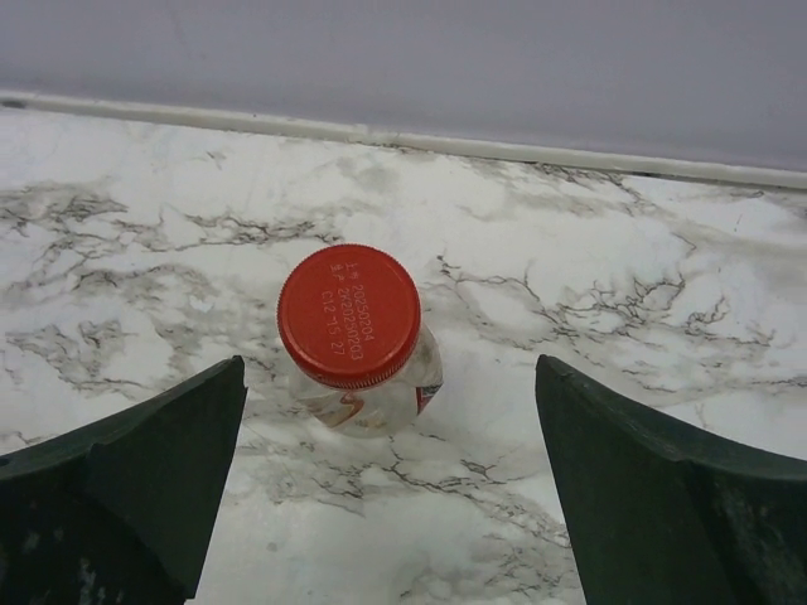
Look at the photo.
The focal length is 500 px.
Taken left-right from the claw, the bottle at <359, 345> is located 7mm left.
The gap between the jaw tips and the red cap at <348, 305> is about 27mm.
